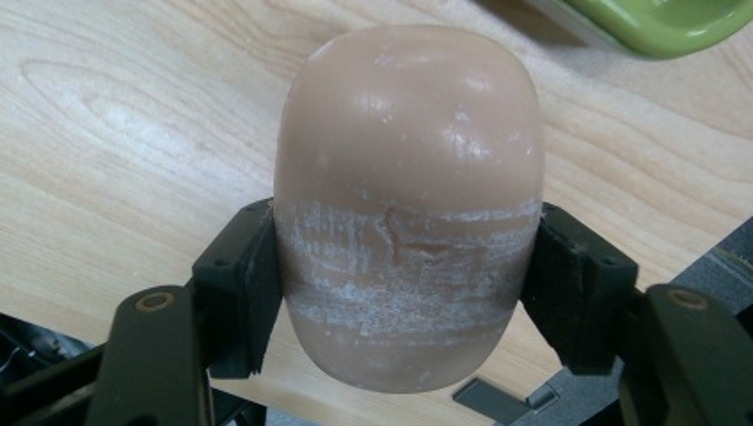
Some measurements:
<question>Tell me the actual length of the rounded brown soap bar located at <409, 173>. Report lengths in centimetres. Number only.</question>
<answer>7.6</answer>
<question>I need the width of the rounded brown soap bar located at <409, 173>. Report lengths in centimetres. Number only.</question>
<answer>5.4</answer>
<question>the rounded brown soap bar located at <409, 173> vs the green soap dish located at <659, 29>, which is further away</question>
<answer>green soap dish</answer>
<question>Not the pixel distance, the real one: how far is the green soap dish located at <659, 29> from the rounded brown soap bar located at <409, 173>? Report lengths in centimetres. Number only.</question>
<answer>8.2</answer>
